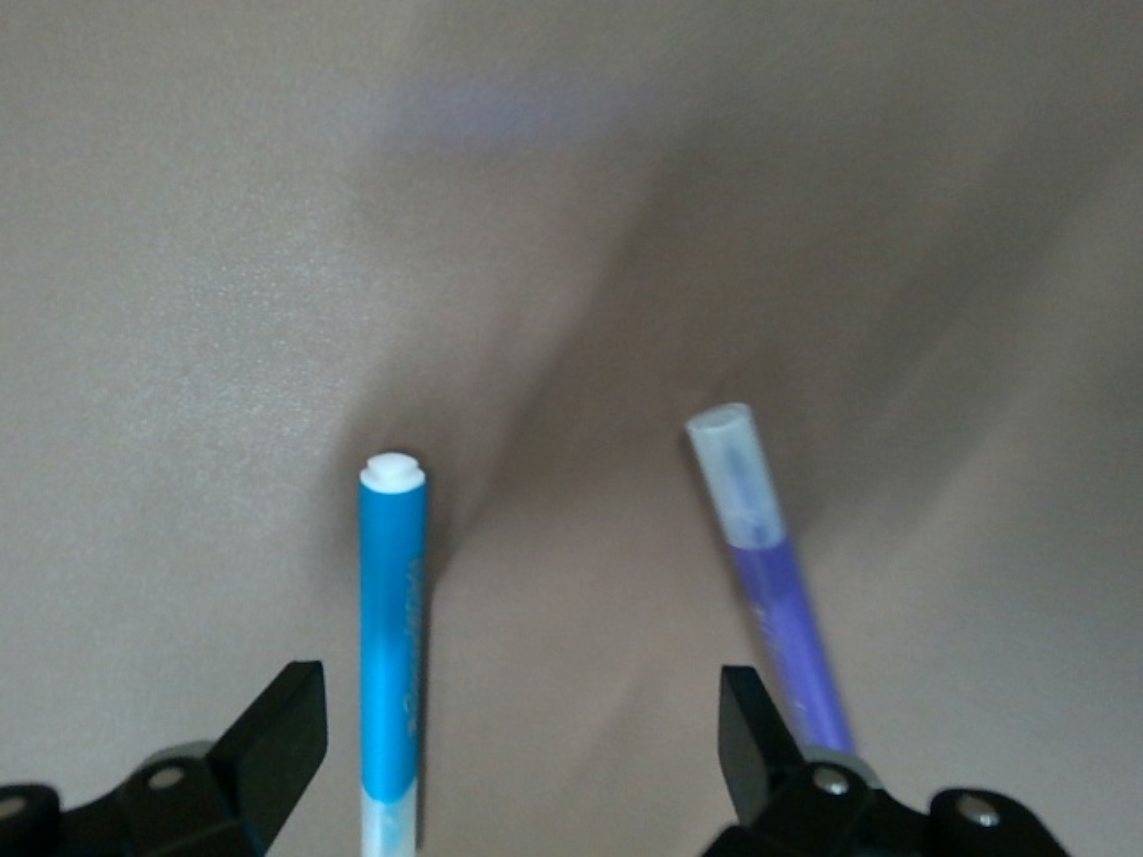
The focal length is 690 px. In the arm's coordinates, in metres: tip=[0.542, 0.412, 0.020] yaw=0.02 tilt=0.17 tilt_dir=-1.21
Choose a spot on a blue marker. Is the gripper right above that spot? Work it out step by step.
Blue marker: pixel (395, 491)
Spot straight below the gripper: (529, 623)
Offset right in the image ≈ -0.031 m
Offset up in the image ≈ 0.043 m
Image right, in the arm's axes = (cos(yaw), sin(yaw)) = (cos(0.02), sin(0.02)) = (1.000, 0.020)
Image up, in the arm's axes = (-sin(yaw), cos(yaw)) = (-0.020, 1.000)
Move = offset right × image right + offset up × image up = -0.031 × (1.000, 0.020) + 0.043 × (-0.020, 1.000) = (-0.032, 0.042) m
New position = tip + move = (0.542, 0.412) + (-0.032, 0.042) = (0.510, 0.454) m
Length of the move = √((-0.032)² + 0.042²) = 0.053 m
Lined up (within 0.02 m)? 0.053 ≥ 0.02, so no
